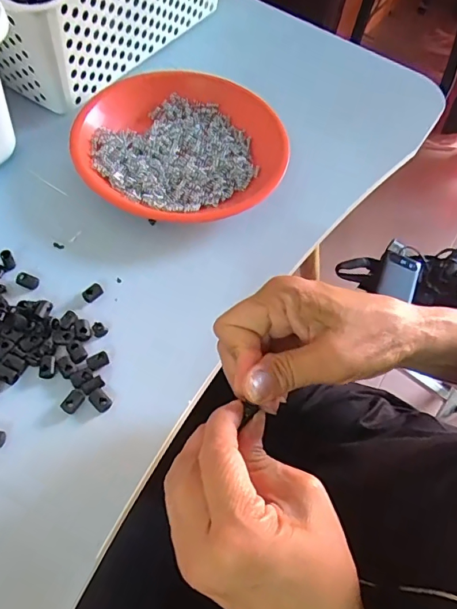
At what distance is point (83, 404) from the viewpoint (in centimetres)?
31.2

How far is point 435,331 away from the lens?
26.7cm

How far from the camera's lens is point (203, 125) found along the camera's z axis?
1.510 feet

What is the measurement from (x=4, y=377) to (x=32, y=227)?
13.9cm

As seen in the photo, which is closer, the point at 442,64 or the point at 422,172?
the point at 422,172

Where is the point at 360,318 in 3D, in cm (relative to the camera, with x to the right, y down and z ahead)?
(7.2, 0.7, 25.0)

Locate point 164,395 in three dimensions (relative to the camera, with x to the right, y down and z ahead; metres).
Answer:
(-0.046, 0.066, 0.332)

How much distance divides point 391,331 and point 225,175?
0.24m

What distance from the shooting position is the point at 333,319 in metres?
0.25

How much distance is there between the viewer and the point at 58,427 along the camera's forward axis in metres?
0.30

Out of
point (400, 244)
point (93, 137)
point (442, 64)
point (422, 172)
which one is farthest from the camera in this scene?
point (442, 64)

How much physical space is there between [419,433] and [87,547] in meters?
0.32

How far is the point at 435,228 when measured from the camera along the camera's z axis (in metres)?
1.50

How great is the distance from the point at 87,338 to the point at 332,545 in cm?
21.4

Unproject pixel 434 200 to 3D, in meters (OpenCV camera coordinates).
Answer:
(0.659, -0.333, 1.473)

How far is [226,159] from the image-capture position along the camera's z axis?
0.44 meters

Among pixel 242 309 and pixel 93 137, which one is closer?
pixel 242 309

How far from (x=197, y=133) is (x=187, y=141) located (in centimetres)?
1.5

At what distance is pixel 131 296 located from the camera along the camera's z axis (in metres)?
0.37

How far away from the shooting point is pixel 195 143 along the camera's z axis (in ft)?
1.47

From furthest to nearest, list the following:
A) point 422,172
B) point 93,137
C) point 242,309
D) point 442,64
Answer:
point 442,64
point 422,172
point 93,137
point 242,309

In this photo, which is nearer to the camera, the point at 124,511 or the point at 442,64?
the point at 124,511

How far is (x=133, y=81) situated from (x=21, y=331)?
276mm
